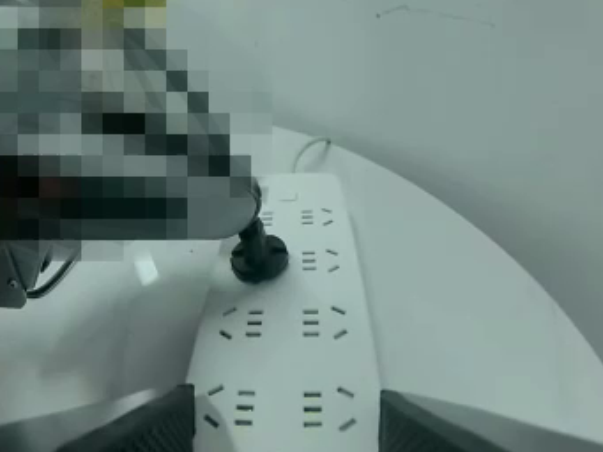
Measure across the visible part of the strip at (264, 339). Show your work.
Actual size ≈ 8.0 cm
Opposite edges: (195, 343), (371, 333)
Size in pixels = sqrt((371 - 195)^2 + (343 - 333)^2) = 176 px
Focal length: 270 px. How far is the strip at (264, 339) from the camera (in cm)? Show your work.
Depth = focal length * actual size / size in pixels = 270 * 8.0 / 176 = 12.3 cm
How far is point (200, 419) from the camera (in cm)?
9.6
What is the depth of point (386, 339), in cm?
16.5
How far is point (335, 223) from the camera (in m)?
0.15
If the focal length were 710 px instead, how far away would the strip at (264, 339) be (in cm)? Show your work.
Depth = focal length * actual size / size in pixels = 710 * 8.0 / 176 = 32.3 cm
